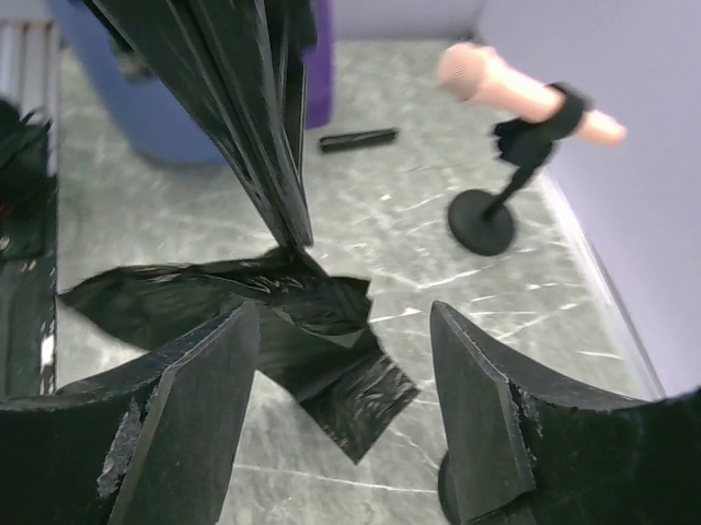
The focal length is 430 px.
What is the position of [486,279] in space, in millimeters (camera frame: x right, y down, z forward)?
(184, 28, 618)

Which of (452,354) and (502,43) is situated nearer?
(452,354)

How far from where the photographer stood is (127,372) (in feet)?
0.284

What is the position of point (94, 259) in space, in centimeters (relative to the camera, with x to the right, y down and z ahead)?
(-32.3, 0.0, 52.3)

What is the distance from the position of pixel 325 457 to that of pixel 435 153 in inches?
18.85

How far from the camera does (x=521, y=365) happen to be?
9.1 cm

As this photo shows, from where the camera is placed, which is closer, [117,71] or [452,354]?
[452,354]

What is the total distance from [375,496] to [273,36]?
475 mm

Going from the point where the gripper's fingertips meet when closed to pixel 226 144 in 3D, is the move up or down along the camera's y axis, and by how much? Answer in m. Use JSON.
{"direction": "up", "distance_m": 0.053}

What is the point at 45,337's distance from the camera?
0.476 metres

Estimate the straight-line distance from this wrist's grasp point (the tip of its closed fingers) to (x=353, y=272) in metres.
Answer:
0.432

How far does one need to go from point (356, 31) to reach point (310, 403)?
67.4cm

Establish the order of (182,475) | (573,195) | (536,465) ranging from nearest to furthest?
(536,465) < (182,475) < (573,195)

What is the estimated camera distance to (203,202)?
583mm

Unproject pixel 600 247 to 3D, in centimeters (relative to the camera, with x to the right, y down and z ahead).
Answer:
(38.6, -2.0, 68.1)

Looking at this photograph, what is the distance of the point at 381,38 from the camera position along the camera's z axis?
833 millimetres

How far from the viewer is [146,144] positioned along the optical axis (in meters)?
0.549

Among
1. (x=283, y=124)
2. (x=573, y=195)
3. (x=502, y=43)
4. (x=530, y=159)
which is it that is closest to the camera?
(x=283, y=124)

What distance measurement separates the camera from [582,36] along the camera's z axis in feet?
2.093

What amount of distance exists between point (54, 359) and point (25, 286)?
97mm

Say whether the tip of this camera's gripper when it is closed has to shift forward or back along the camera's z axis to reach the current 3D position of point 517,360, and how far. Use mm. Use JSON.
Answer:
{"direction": "back", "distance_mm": 55}

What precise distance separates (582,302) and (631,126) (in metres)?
0.257

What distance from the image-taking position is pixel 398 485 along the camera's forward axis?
48.3cm

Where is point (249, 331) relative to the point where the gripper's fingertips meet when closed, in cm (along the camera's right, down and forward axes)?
(-3.0, 0.5, -1.0)

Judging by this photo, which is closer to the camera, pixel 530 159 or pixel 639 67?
pixel 530 159

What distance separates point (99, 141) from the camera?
0.592 m
